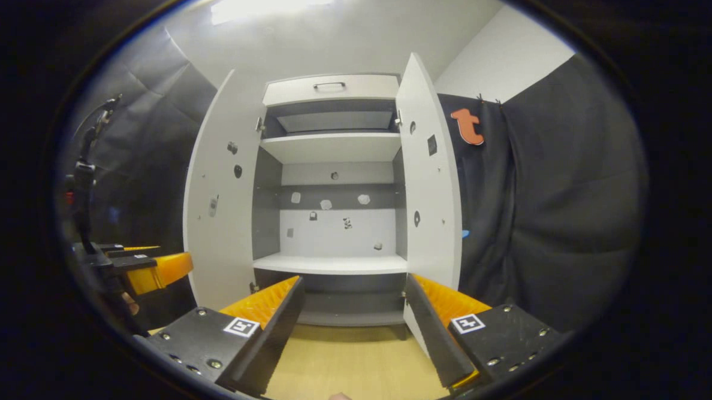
Prompt: Which has the lower depth value, the spot at [353, 184] or the spot at [292, 305]?
Response: The spot at [292, 305] sits closer.

Prompt: Which has the lower depth value, the spot at [342, 312] or the spot at [485, 161]?
Response: The spot at [342, 312] sits closer.

Prompt: Which has the lower depth value, the spot at [325, 168] or the spot at [286, 258]?
Response: The spot at [286, 258] sits closer.

Prompt: Measure how far the spot at [342, 312] and the spot at [485, 161] are from each other.
Response: 103.5 centimeters

Prompt: Depth estimate for the spot at [276, 118], please.
Response: 61.8 centimeters from the camera.

Prompt: Determine the distance from the spot at [276, 118] to the spot at [325, 168].
Response: Roughly 30.8 centimeters in a straight line.

